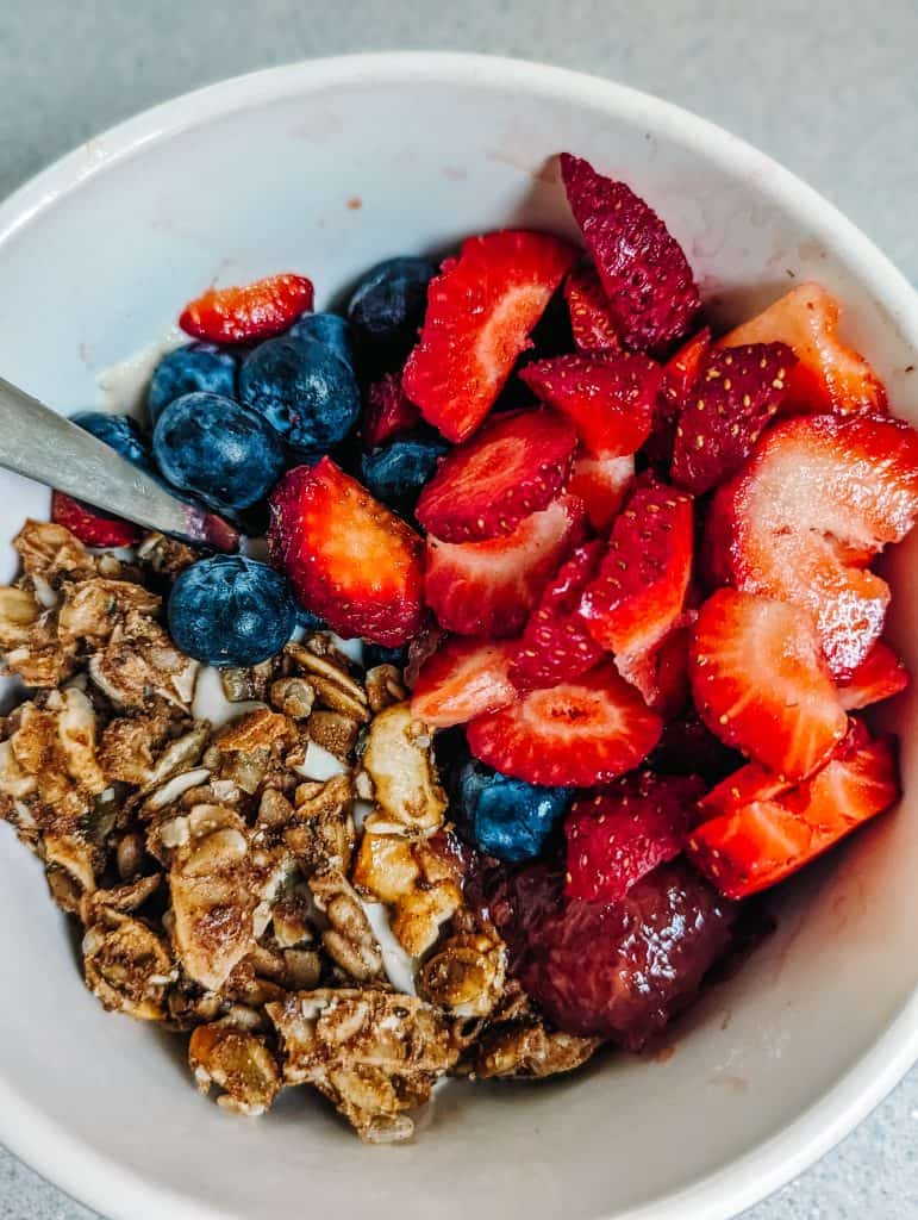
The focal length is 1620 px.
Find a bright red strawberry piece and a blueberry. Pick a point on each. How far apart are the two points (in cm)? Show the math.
Bright red strawberry piece: at (480, 324), depth ≈ 20.9 cm
Blueberry: at (217, 450), depth ≈ 20.5 cm
Gap in the image plane ≈ 3.7 cm
Depth gap = 20.9 - 20.5 = 0.4 cm
Total distance = √(gap in the image plane² + depth gap²) = √(3.7² + 0.4²) = 3.7 cm
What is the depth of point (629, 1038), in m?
0.208
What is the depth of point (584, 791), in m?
0.216
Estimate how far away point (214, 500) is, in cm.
21.1
